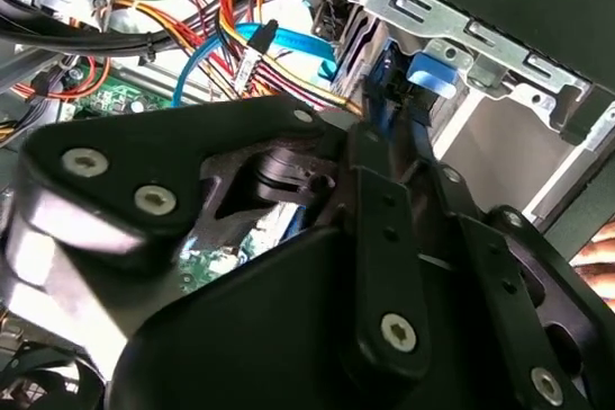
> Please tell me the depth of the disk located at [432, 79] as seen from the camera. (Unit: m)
0.146 m
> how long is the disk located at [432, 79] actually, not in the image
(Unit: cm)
1.7 cm
